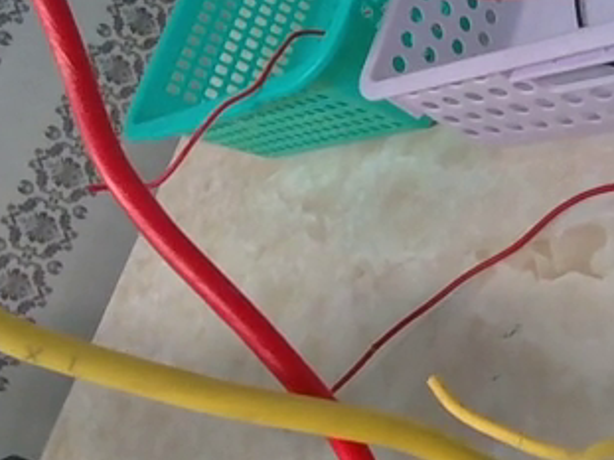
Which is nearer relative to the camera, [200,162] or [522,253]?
[522,253]

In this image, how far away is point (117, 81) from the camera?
2.713 feet

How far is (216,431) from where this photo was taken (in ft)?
1.665

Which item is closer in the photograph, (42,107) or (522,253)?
(522,253)

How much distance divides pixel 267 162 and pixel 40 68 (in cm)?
30.3

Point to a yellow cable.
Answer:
(160,378)

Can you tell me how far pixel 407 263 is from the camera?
42.5 centimetres

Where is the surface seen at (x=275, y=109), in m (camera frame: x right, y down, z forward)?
(-0.018, -0.071, 0.462)

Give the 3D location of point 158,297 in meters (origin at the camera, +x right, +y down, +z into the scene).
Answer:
(-0.122, 0.056, 0.669)

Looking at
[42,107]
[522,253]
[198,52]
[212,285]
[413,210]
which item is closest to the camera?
[212,285]

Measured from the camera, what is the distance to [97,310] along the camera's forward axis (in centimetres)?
81.5

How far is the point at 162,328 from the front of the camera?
0.635 m

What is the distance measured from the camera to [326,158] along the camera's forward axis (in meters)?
0.544

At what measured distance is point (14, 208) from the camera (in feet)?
2.539

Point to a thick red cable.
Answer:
(160, 224)

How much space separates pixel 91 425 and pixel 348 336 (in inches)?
12.46

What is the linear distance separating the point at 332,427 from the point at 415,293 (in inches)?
13.38

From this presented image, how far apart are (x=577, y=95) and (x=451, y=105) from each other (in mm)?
65

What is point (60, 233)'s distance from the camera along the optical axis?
2.611 feet
